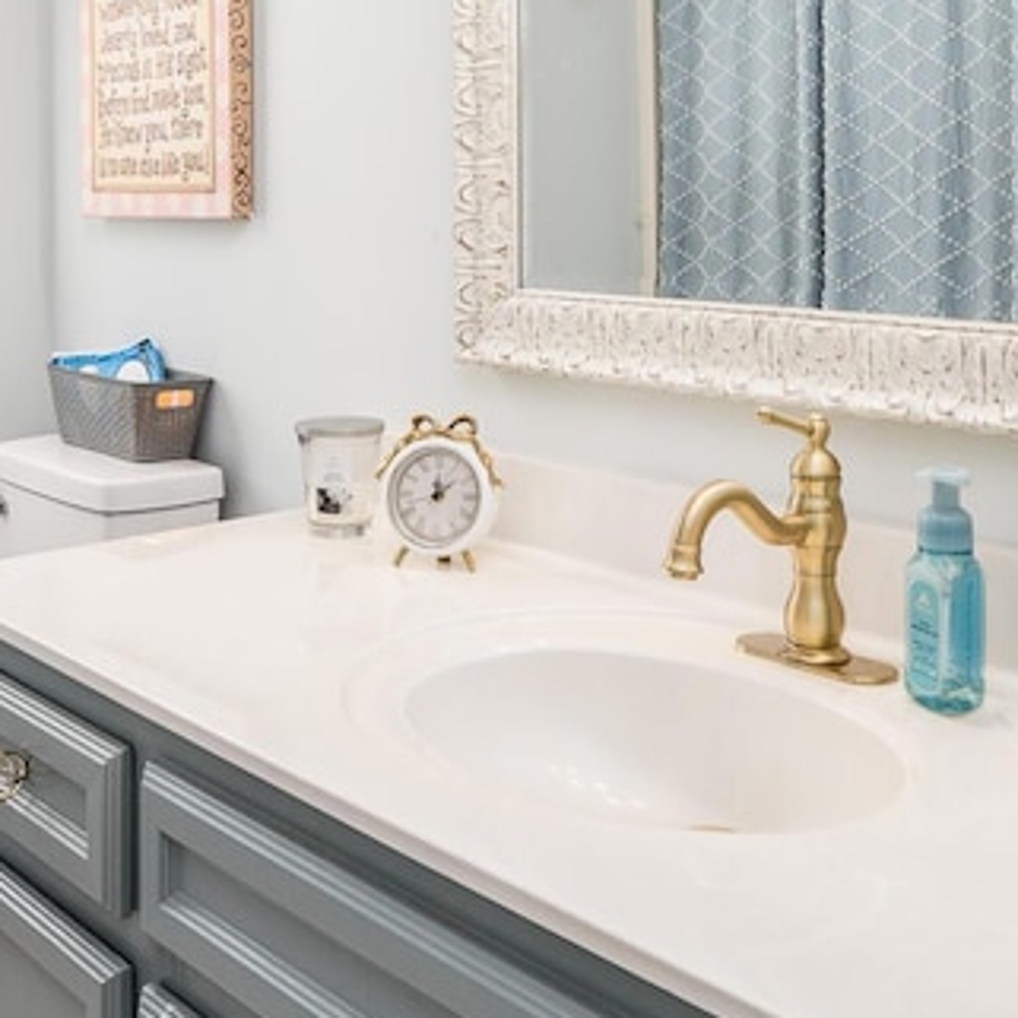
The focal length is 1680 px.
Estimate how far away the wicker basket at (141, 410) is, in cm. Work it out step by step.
Endpoints: (53, 413), (208, 420)
Physical size ≈ 22.6 cm
Size in the image = √((208 - 53)² + (420 - 413)²) = 155 px
Distance = focal length · physical size / size in the image = 1680 · 22.6 / 155 = 245.0 cm
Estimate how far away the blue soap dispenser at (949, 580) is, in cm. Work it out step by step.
Endpoints: (946, 473), (946, 716)
Physical size ≈ 19.0 cm
Size in the image = 716 - 473 = 243 px
Distance = focal length · physical size / size in the image = 1680 · 19.0 / 243 = 131.4 cm
